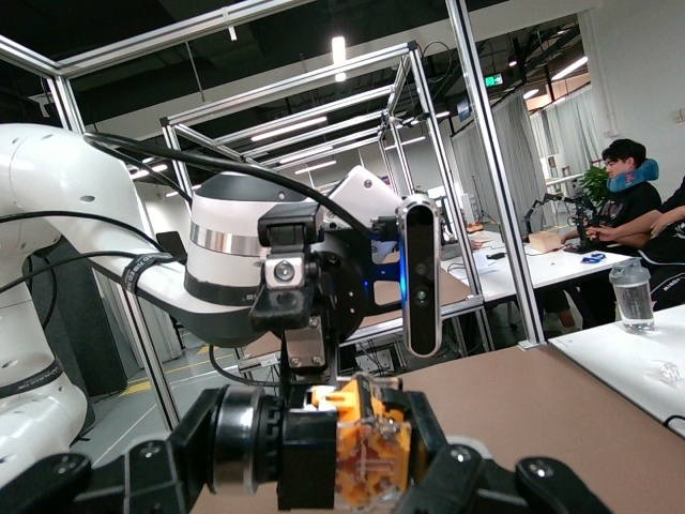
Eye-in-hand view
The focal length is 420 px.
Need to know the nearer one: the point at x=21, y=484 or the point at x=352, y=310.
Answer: Pretty sure it's the point at x=21, y=484.
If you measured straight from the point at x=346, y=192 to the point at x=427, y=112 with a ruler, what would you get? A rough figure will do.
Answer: Just about 1.69 metres.
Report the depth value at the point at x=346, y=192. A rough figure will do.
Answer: Its depth is about 0.30 metres.
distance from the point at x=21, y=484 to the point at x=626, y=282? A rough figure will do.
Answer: roughly 1.33 metres
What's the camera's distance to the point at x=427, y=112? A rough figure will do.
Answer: 1.84 metres, roughly.
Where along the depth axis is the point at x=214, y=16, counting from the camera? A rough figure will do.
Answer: Roughly 1.12 metres from the viewpoint.
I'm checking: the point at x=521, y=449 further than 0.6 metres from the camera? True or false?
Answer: True
